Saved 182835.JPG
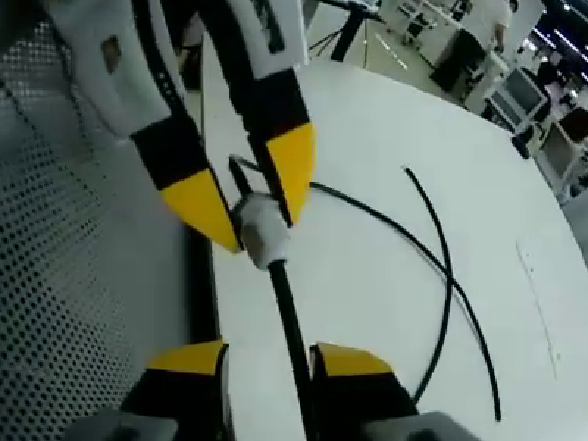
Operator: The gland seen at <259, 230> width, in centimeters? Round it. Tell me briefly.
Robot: My estimate is 2cm.
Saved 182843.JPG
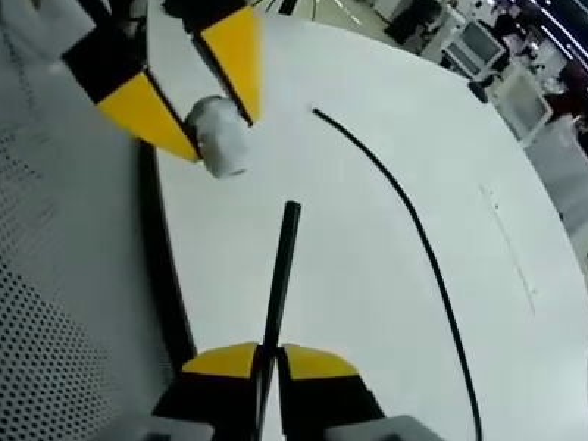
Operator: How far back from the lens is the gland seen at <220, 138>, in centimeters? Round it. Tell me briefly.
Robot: The camera is 11cm from the gland seen at <220, 138>.
